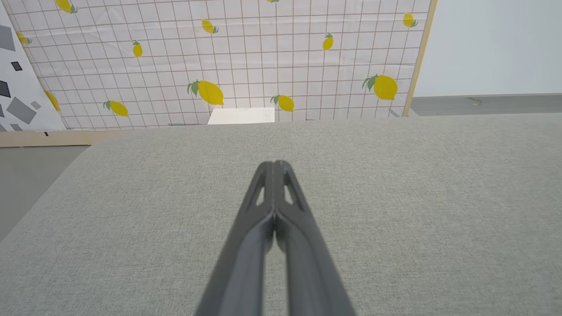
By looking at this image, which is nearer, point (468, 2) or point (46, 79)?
point (46, 79)

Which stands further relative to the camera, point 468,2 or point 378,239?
point 468,2

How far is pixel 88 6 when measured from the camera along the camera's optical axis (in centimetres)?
73.6

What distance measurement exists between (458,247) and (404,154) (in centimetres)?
14.0

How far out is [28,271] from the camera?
0.24m

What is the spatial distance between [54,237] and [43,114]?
974 mm

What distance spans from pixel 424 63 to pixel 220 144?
3.272ft

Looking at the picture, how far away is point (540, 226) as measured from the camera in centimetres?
26.6

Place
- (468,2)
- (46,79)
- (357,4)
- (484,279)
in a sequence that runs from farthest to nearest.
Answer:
(468,2), (46,79), (357,4), (484,279)

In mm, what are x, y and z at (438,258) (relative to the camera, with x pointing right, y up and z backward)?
(134, -86, -242)

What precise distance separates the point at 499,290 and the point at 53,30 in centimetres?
114.7

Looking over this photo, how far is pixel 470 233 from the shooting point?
262 mm

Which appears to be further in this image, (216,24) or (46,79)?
(46,79)

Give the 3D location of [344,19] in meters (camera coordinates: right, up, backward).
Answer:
(0.187, 0.408, -0.798)

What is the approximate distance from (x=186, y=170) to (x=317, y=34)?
654 mm

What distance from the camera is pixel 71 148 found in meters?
1.05

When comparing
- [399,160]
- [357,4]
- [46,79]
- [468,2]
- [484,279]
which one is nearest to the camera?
[484,279]

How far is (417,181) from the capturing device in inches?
12.50

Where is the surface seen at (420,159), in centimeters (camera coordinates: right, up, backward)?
(17.3, -0.2, -35.1)

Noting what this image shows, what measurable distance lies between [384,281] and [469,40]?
3.773 feet

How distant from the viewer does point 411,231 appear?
264 millimetres

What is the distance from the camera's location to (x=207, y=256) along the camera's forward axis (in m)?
0.25

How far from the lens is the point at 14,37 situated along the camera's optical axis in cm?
77.2
